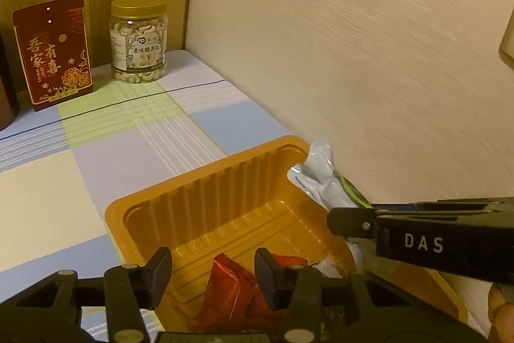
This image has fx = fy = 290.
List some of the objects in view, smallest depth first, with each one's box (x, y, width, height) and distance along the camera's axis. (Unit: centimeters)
1. orange plastic tray: [384, 263, 85, 60]; 19.9 cm
2. red snack packet: [197, 254, 58, 78]; 20.9 cm
3. orange plastic tray: [105, 136, 249, 196]; 29.1 cm

